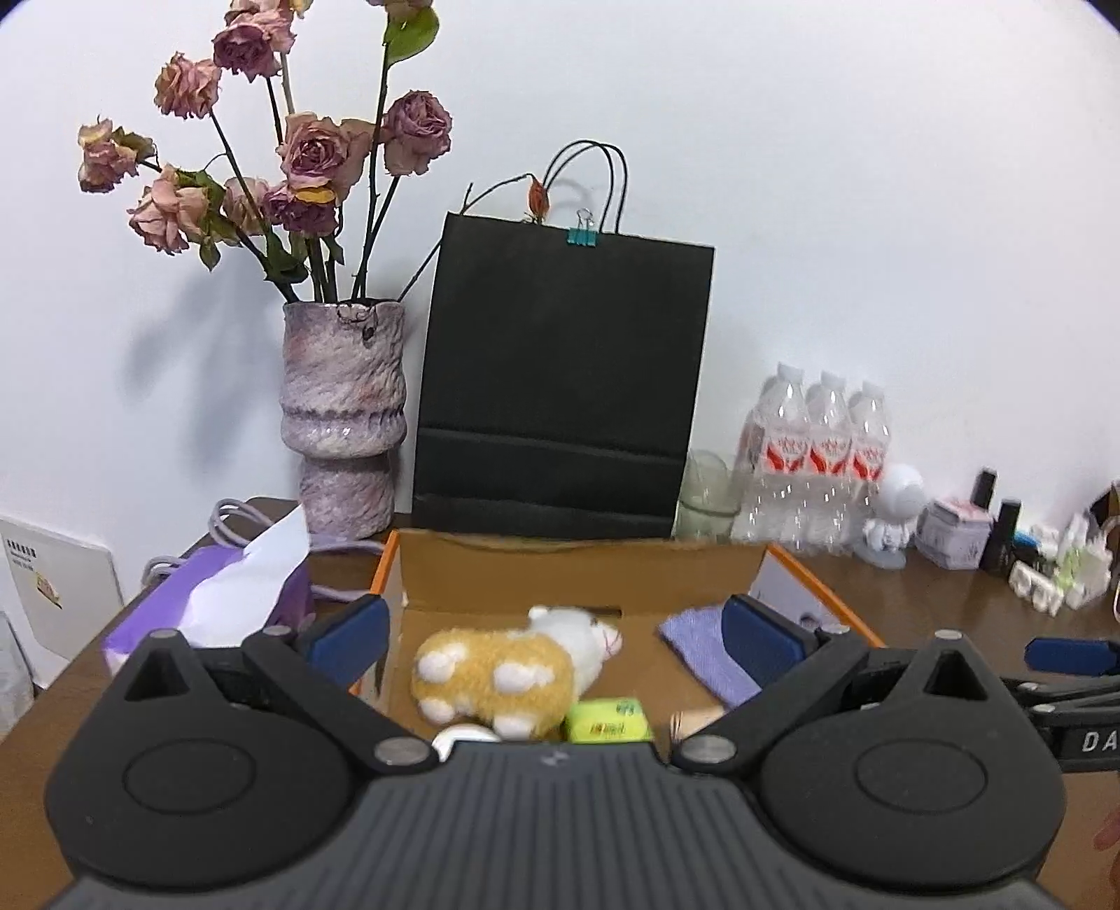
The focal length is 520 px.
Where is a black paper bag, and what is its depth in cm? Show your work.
Pixel: (561, 358)
Edge pixels: (423, 368), (694, 404)
Apparent size = √((694 - 423)² + (404 - 368)²) = 273 px
Real size ≈ 24.8 cm
Depth = focal length · real size / apparent size = 520 · 24.8 / 273 = 47.2 cm
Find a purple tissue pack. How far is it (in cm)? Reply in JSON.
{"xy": [161, 611], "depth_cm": 23.8}
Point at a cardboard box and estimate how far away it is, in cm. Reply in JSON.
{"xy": [437, 582], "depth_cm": 40.6}
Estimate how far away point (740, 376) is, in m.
0.58
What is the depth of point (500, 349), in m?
0.46
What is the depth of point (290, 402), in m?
0.45
